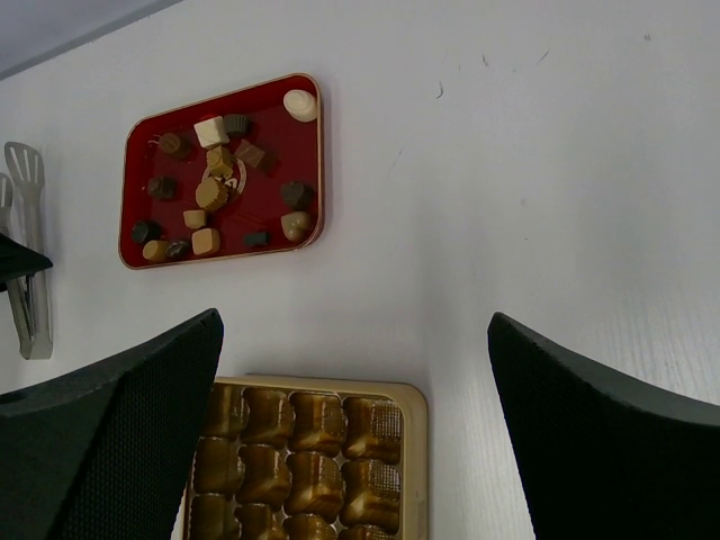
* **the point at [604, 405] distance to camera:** 0.079m.
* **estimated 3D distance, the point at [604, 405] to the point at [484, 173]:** 0.287m.
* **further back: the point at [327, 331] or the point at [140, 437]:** The point at [327, 331].
